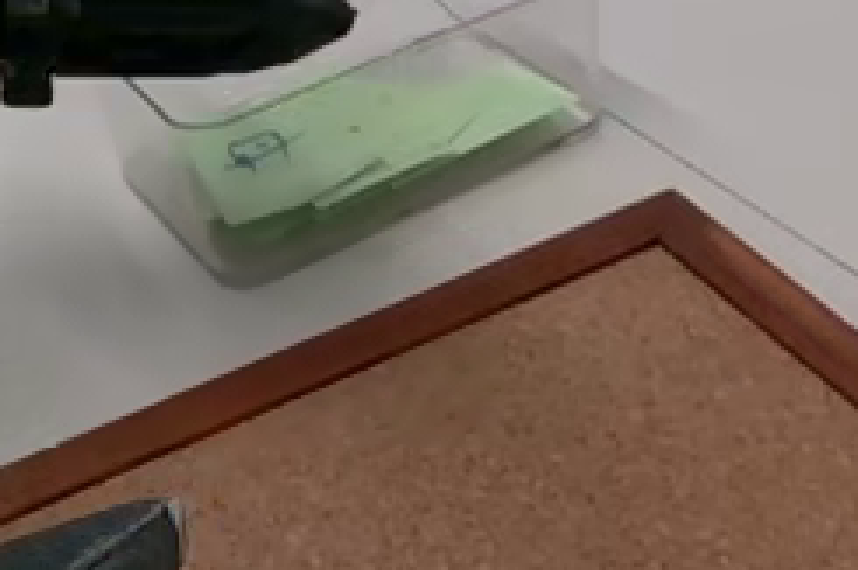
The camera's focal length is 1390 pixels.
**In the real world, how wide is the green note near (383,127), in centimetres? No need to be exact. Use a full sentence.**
The green note near (383,127) is approximately 3 centimetres in width.

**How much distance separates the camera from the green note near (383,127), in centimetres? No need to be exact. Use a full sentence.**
The green note near (383,127) sits 41 centimetres from the camera.

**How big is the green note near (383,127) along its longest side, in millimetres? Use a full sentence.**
The longest measurement of the green note near (383,127) is around 107 millimetres.

